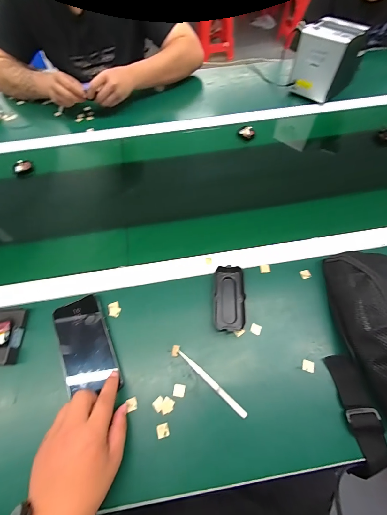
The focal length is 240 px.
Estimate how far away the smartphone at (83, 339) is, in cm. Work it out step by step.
Opposite edges: (74, 301), (97, 392)
Real size across the view ≈ 15.1 cm
Size in the image = sqrt((97 - 74)^2 + (392 - 301)^2) = 94 px
Depth = focal length * real size / size in the image = 240 * 15.1 / 94 = 38.6 cm
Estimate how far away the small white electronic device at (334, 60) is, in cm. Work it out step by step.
Opposite edges: (336, 18), (315, 102)
Real size across the view ≈ 24.5 cm
Size in the image = sqrt((336 - 315)^2 + (102 - 18)^2) = 87 px
Depth = focal length * real size / size in the image = 240 * 24.5 / 87 = 67.6 cm
